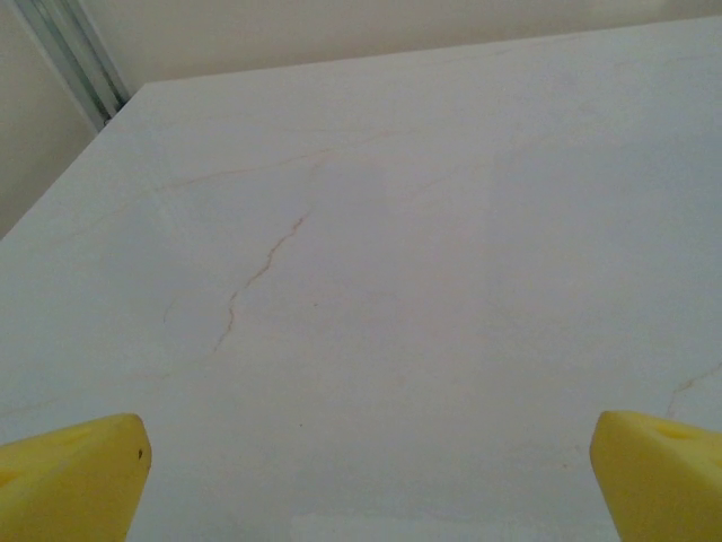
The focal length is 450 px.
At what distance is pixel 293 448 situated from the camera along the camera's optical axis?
6.46 inches

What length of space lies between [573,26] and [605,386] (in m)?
0.35

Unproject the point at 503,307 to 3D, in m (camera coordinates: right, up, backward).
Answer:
(0.062, -0.016, -0.193)

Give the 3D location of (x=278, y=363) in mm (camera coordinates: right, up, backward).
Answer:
(-36, -40, -191)

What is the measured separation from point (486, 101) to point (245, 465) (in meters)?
0.28

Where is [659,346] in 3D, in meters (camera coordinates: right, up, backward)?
(0.115, -0.029, -0.170)

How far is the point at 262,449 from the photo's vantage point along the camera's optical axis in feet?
0.54

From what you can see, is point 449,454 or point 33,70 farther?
point 33,70

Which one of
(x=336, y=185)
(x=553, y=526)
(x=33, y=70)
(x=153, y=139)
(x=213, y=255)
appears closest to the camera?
(x=553, y=526)

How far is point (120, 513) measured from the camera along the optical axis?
8.5 cm

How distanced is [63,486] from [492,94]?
1.088ft

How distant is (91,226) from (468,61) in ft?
1.02

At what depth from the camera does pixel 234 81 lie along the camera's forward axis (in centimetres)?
40.7

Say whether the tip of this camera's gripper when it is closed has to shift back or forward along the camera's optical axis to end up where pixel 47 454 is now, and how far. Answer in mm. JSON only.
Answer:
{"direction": "back", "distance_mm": 20}

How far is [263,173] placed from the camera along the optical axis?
29.5 cm

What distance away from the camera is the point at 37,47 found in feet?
1.29

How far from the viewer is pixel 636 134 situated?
26.3cm

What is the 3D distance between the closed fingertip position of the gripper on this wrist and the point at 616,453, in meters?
0.05

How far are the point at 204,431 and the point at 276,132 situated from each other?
227mm

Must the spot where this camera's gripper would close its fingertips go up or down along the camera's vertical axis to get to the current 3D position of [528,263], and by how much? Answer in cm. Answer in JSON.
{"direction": "up", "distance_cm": 3.8}

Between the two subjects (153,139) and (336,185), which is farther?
(153,139)

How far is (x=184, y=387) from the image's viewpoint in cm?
18.9

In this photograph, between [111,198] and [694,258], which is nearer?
[694,258]

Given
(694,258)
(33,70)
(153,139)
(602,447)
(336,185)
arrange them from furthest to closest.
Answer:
(33,70)
(153,139)
(336,185)
(694,258)
(602,447)

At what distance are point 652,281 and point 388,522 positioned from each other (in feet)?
0.49

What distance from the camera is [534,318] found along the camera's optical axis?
187 millimetres

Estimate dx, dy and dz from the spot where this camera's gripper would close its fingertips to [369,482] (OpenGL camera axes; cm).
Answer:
(0.1, -3.8, -5.9)
